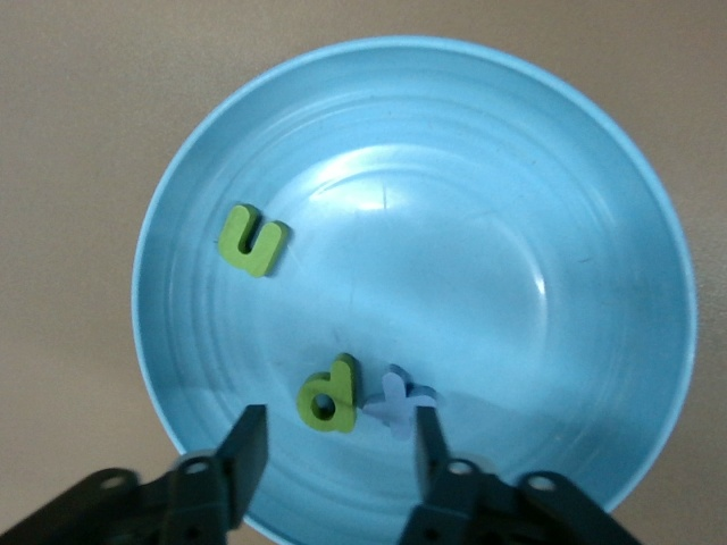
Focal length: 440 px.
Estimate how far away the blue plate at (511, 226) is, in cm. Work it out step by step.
Real size: about 19.5 cm
Edges: (134, 329), (686, 245)
Apparent size = sqrt((686 - 134)^2 + (329 - 245)^2) = 558 px
Depth = focal length * real size / apparent size = 440 * 19.5 / 558 = 15.4 cm
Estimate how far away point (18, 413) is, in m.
0.222
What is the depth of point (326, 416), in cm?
18.3
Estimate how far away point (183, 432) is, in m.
0.179
